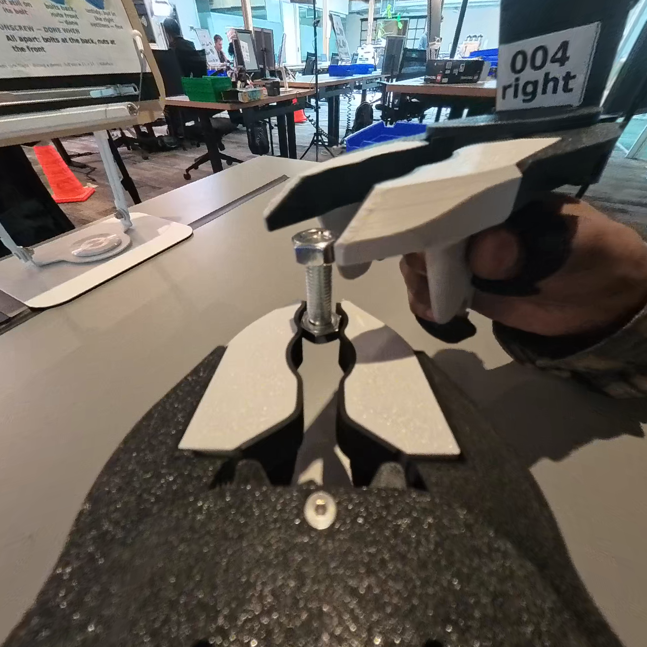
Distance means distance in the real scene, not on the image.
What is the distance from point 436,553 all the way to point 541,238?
4.27 inches

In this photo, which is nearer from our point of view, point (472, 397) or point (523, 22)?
point (523, 22)

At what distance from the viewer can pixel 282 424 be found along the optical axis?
6.9cm

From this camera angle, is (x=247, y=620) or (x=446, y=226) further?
(x=446, y=226)

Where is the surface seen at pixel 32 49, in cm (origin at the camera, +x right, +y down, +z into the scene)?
(-28.0, -26.3, 26.1)

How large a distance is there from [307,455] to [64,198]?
3.389 m

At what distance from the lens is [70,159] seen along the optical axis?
3.239 meters

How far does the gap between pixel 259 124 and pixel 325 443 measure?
364.8 cm

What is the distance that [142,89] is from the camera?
0.346 metres

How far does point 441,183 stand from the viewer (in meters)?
0.075

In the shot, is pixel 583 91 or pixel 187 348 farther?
pixel 187 348

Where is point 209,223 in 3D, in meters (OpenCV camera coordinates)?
(-0.193, -0.170, 0.461)

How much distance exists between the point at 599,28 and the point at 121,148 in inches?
205.42

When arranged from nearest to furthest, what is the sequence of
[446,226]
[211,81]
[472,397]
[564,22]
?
[446,226] < [564,22] < [472,397] < [211,81]

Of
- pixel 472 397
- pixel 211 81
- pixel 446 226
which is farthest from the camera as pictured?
pixel 211 81

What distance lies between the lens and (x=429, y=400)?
7.6 centimetres

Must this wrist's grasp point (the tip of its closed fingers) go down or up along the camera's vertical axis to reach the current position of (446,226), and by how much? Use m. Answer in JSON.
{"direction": "up", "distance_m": 0.017}

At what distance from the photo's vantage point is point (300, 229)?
1.456 feet

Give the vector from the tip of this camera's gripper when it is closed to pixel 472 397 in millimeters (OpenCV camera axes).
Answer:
(123, 71, 79)

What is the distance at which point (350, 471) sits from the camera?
0.604 ft

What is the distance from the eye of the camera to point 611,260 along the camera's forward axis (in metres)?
0.120

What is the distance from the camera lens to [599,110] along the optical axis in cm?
10.6

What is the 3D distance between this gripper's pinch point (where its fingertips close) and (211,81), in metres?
2.518

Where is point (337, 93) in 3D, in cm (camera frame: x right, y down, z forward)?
(15.9, -261.4, 308.6)

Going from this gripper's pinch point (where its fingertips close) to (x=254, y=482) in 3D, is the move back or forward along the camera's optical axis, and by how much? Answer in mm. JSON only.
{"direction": "back", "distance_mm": 87}

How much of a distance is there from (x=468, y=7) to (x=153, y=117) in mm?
6283

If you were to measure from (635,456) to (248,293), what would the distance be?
14.18 inches
